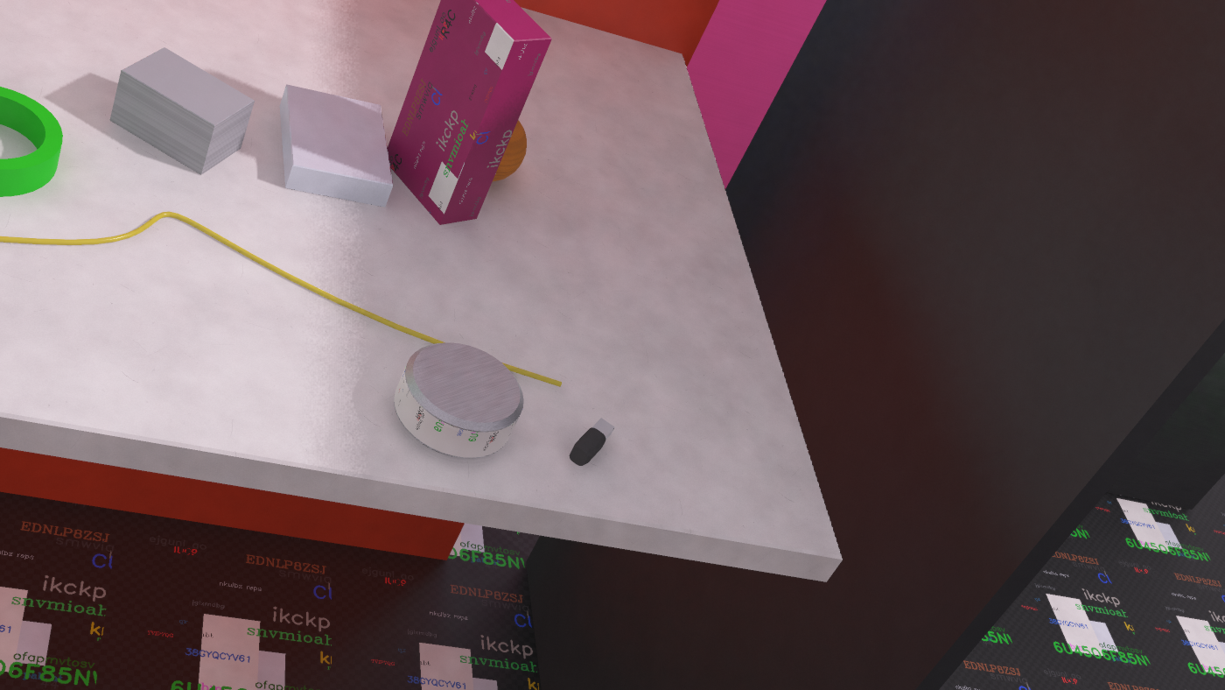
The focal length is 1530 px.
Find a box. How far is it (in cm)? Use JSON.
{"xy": [465, 103], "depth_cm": 117.8}
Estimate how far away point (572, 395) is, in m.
1.136
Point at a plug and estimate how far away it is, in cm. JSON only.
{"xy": [591, 442], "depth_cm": 107.8}
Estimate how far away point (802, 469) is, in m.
1.176
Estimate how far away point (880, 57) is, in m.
1.492
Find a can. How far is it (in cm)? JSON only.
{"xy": [458, 400], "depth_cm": 102.9}
